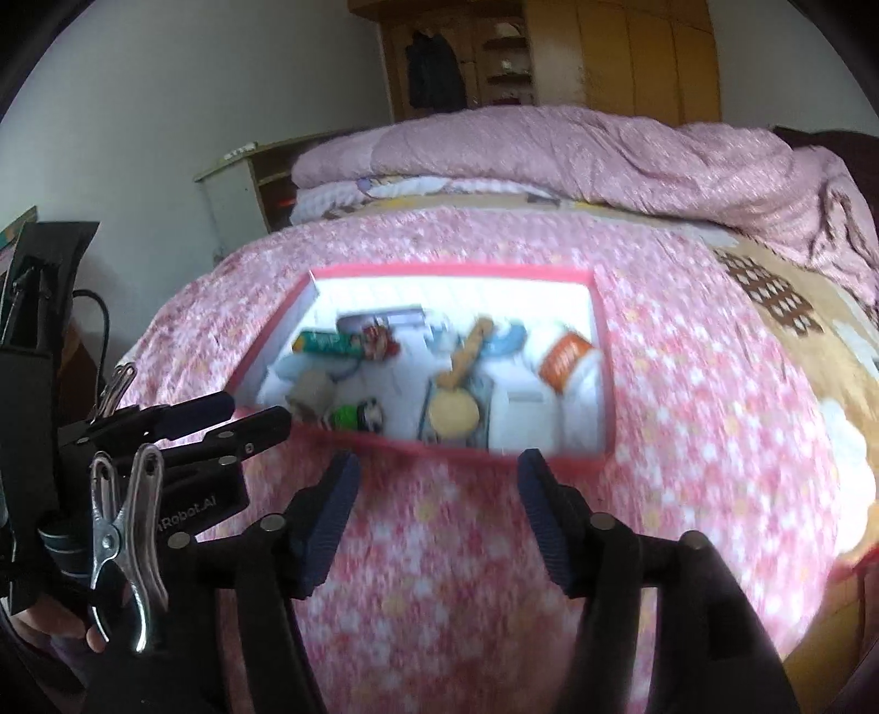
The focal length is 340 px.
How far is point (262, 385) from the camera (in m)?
0.272
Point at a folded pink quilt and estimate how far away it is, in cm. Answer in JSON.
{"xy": [577, 160], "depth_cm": 58.9}
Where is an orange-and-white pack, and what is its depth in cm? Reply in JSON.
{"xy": [566, 357], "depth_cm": 19.5}
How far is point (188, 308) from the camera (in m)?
0.405
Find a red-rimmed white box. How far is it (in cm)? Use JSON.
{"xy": [455, 269], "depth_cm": 29.6}
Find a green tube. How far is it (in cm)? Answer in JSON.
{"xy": [324, 344], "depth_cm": 25.5}
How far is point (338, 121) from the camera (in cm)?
202.6
